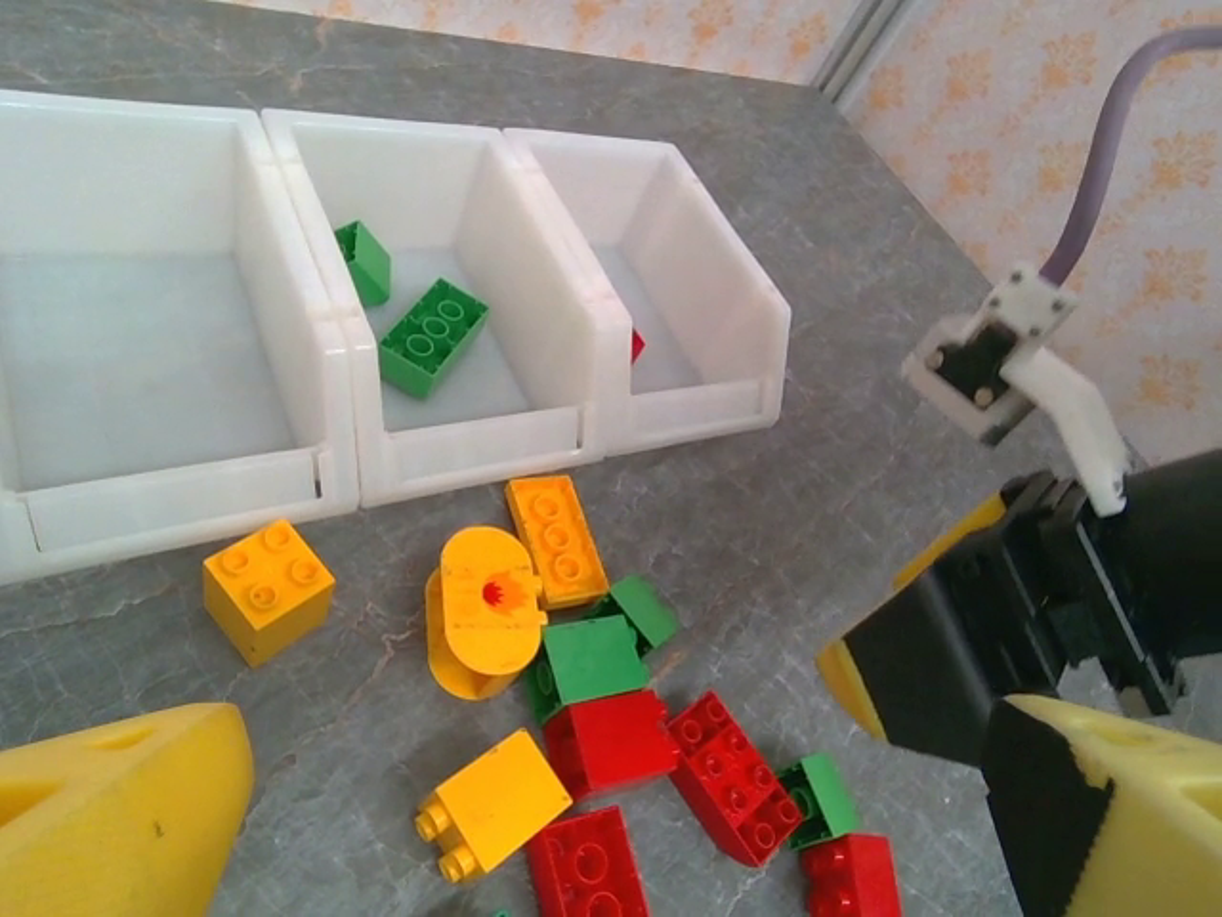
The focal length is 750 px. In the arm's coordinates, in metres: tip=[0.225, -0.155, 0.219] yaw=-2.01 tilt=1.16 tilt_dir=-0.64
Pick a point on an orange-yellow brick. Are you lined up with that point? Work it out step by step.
Orange-yellow brick: pixel (270, 587)
Where the gripper would land if it went straight down: below the picture
Offset right in the picture ≈ -0.053 m
Offset up in the picture ≈ 0.094 m
Picture right, in the arm's axes = (cos(yaw), sin(yaw)) = (cos(-2.01), sin(-2.01)) = (-0.425, -0.905)
Picture up, in the arm's axes = (-sin(yaw), cos(yaw)) = (0.905, -0.425)
Move = offset right × picture right + offset up × picture up = -0.053 × (-0.425, -0.905) + 0.094 × (0.905, -0.425) = (0.108, 0.008) m
Target = tip + move = (0.225, -0.155) + (0.108, 0.008) = (0.333, -0.147) m
Distance to move = √(0.108² + 0.008²) = 0.108 m
Lined up (within 0.02 m)? 0.108 ≥ 0.02, so no
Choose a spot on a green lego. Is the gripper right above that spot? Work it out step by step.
Green lego: pixel (812, 782)
Where the gripper would land if it went straight down: below the picture
Offset right in the picture ≈ 0.170 m
Offset up in the picture ≈ 0.057 m
Picture right, in the arm's axes = (cos(yaw), sin(yaw)) = (cos(-2.01), sin(-2.01)) = (-0.425, -0.905)
Picture up, in the arm's axes = (-sin(yaw), cos(yaw)) = (0.905, -0.425)
Move = offset right × picture right + offset up × picture up = 0.170 × (-0.425, -0.905) + 0.057 × (0.905, -0.425) = (-0.021, -0.178) m
Target = tip + move = (0.225, -0.155) + (-0.021, -0.178) = (0.204, -0.333) m
Distance to move = √((-0.021)² + (-0.178)²) = 0.179 m
Lined up (within 0.02 m)? 0.179 ≥ 0.02, so no
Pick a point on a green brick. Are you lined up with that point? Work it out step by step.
Green brick: pixel (426, 342)
Where the gripper would land if it went straight down: below the picture
Offset right in the picture ≈ -0.018 m
Offset up in the picture ≈ 0.242 m
Picture right, in the arm's axes = (cos(yaw), sin(yaw)) = (cos(-2.01), sin(-2.01)) = (-0.425, -0.905)
Picture up, in the arm's axes = (-sin(yaw), cos(yaw)) = (0.905, -0.425)
Move = offset right × picture right + offset up × picture up = -0.018 × (-0.425, -0.905) + 0.242 × (0.905, -0.425) = (0.227, -0.087) m
Target = tip + move = (0.225, -0.155) + (0.227, -0.087) = (0.452, -0.242) m
Distance to move = √(0.227² + (-0.087)²) = 0.243 m
Lined up (within 0.02 m)? 0.243 ≥ 0.02, so no
